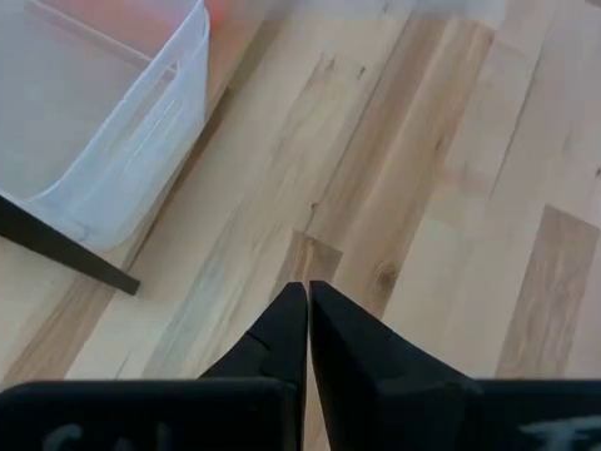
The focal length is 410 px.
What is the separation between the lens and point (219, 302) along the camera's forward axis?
28.2 cm

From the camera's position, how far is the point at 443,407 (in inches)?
1.61

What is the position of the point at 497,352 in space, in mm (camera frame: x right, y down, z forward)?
(140, 91, 300)

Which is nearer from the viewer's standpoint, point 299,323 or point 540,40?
point 299,323

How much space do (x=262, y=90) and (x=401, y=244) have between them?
16.9 cm

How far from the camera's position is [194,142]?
1.014 ft

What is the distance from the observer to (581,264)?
331mm

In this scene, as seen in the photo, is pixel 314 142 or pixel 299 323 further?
pixel 314 142

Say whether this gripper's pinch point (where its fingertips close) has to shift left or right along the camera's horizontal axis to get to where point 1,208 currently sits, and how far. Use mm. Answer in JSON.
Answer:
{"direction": "left", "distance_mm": 97}

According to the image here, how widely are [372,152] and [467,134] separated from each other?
0.086m

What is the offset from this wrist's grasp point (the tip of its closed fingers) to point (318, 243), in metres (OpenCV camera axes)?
(0.012, -0.007, 0.196)

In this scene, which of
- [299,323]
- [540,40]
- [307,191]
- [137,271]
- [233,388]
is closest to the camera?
[233,388]

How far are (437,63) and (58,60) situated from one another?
1.034 feet

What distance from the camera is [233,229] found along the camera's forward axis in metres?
0.299

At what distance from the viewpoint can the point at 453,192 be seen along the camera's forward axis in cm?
33.5

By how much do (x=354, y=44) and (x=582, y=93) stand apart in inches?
8.28

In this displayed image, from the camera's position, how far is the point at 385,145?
1.114ft

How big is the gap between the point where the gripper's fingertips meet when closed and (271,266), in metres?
0.187

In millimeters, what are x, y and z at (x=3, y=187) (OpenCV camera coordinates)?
(-215, -28, 275)

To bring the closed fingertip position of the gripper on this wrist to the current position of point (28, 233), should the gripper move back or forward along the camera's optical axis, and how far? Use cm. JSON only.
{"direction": "forward", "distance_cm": 3.8}

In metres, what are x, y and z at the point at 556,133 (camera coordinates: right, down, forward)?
(0.220, -0.079, 0.367)

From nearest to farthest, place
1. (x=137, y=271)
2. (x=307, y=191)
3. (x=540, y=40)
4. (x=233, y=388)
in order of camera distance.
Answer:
(x=233, y=388)
(x=137, y=271)
(x=307, y=191)
(x=540, y=40)

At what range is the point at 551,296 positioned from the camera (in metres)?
0.320

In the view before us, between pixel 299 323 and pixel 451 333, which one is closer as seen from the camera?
pixel 299 323

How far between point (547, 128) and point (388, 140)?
144 mm

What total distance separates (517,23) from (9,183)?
18.25 inches

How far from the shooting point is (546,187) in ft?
1.144
